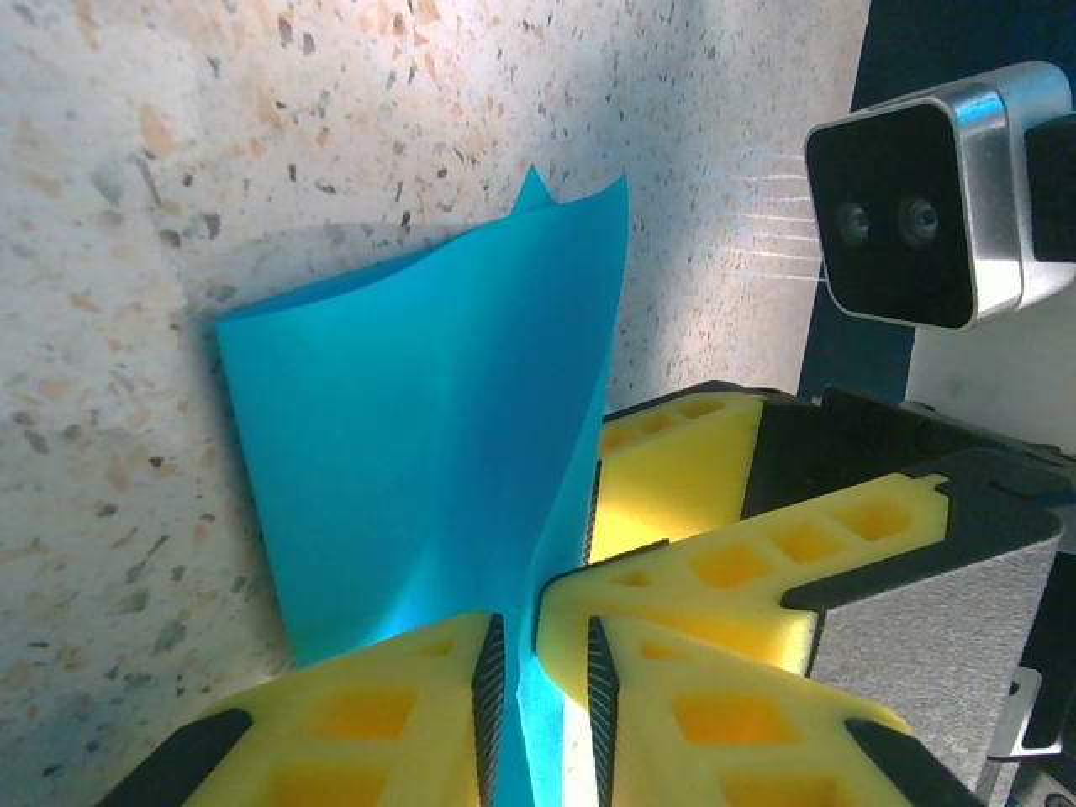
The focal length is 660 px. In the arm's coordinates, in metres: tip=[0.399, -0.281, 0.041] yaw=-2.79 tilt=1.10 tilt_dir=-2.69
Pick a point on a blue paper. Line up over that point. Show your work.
Blue paper: at (421, 394)
Where the gripper would land: (429, 599)
Gap right in the image ≈ 0.004 m
Gap up in the image ≈ 0.032 m
Image right, in the arm's axes = (cos(yaw), sin(yaw)) = (cos(-2.79), sin(-2.79)) = (-0.939, -0.344)
Image up, in the arm's axes = (-sin(yaw), cos(yaw)) = (0.344, -0.939)
Move = gap right * image right + gap up * image up = 0.004 * (-0.939, -0.344) + 0.032 * (0.344, -0.939) = (0.007, -0.031) m
Target = tip + move = (0.399, -0.281) + (0.007, -0.031) = (0.406, -0.312) m
Distance to move = sqrt(0.007^2 + (-0.031)^2) = 0.032 m
Lined up already (within 0.02 m)? 0.032 >= 0.02, so no
